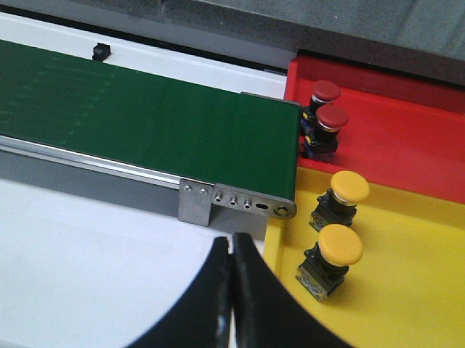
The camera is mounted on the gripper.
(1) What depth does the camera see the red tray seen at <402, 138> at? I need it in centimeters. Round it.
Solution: About 53 centimeters.
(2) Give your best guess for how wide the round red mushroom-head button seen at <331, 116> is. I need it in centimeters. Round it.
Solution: About 4 centimeters.
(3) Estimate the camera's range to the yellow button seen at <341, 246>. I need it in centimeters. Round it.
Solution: About 30 centimeters.
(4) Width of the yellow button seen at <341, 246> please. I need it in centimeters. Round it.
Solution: About 4 centimeters.
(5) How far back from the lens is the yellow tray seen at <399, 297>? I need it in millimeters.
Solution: About 354 millimeters.
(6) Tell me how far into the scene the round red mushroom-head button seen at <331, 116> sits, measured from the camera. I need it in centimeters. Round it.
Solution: About 42 centimeters.
